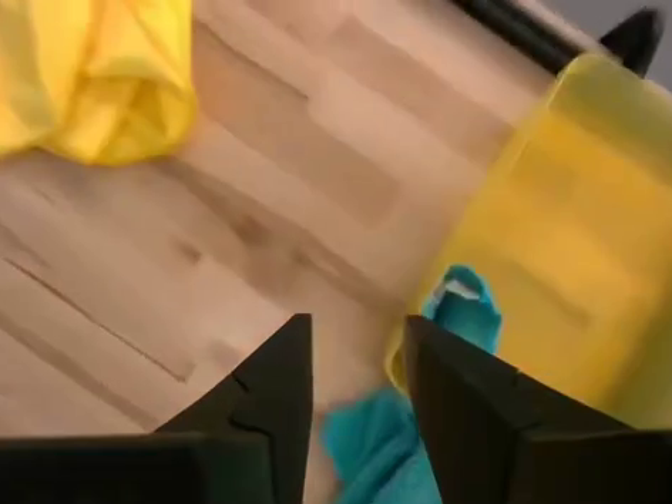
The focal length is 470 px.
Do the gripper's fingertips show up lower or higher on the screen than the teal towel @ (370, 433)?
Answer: higher
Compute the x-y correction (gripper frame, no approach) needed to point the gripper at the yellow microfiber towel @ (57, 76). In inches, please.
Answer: left 8.0 in, up 2.4 in
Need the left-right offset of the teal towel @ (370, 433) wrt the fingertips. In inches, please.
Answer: right 0.9 in
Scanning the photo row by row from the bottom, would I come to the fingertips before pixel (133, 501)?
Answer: no
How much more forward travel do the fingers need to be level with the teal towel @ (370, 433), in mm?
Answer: 183 mm
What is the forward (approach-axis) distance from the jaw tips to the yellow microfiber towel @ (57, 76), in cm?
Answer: 25.7 cm
